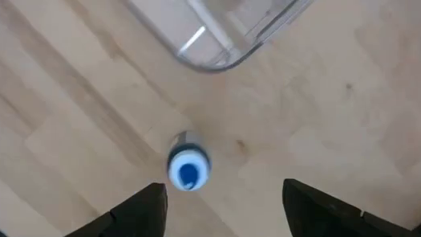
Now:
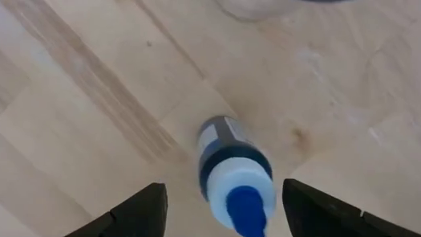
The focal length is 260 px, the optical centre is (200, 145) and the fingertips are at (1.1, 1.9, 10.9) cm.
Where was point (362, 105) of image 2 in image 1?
[282, 121]
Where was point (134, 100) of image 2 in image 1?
[125, 122]
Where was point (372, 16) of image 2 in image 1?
[281, 64]
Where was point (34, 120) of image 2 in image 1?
[54, 138]
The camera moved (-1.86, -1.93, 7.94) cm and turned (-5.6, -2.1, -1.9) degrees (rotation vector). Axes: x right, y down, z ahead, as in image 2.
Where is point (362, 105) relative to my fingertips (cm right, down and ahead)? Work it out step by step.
Same point in image 1: (282, 121)
Lens distortion: small
Corrected for the turn = (282, 121) rotated by (5.6, 2.1, 1.9) degrees = (295, 98)
Disparity in x = 295 − 362 = -67 px
Pixels from centre = 295 − 200 = 95 px
Depth = (focal length × move right − pixels from centre × move ahead) / disparity = (260 × (-1.86) − 95 × 7.94) / (-67) = (-483.6 − 754.3) / (-67) = -1237.9 / (-67) = 18.5 cm
Right of the camera = (x − centre x) × depth / focal length = (362 − 200) × 18.5 / 260 = 11.5 cm
Down from the camera = (y − centre y) × depth / focal length = (105 − 145) × 18.5 / 260 = -2.8 cm
Offset = (right, down, depth) − fingertips = (11.5, -2.8, 18.5) − (1.1, 1.9, 10.9) = (10.4, -4.7, 7.6) cm
Would the fingertips close on that exact spot? no
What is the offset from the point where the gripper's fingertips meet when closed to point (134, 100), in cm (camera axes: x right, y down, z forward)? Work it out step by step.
Same point in image 1: (125, 122)
Lens distortion: small
Corrected for the turn = (125, 122) rotated by (5.6, 2.1, 1.9) degrees = (135, 94)
Disparity in y = 94 − 100 = -6 px, too small to triangulate
Depth ≈ 17.8 cm
Right of the camera = (x − centre x) × depth / focal length = (134 − 200) × 17.8 / 260 = -4.5 cm
Down from the camera = (y − centre y) × depth / focal length = (100 − 145) × 17.8 / 260 = -3.1 cm
Offset = (right, down, depth) − fingertips = (-4.5, -3.1, 17.8) − (1.1, 1.9, 10.9) = (-5.6, -5.0, 6.9) cm
Would the fingertips close on that exact spot? no
